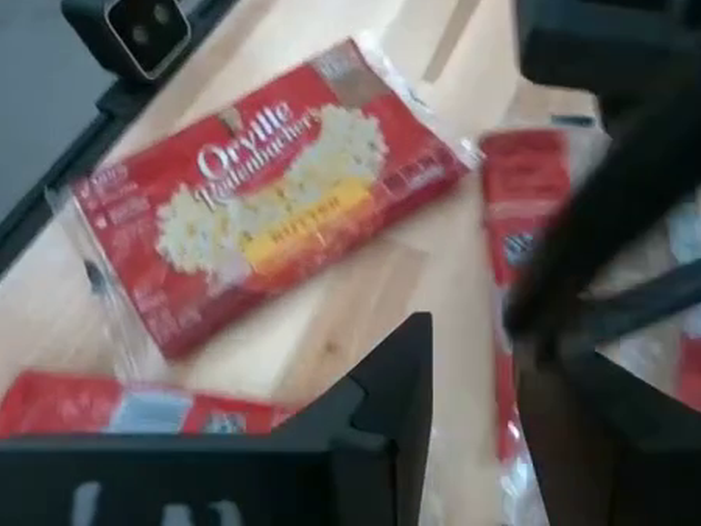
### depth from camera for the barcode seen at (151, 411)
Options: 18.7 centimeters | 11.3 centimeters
18.7 centimeters

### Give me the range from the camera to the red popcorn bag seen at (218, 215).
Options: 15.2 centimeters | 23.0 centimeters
23.0 centimeters

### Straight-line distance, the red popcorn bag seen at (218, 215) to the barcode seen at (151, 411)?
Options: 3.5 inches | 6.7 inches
3.5 inches

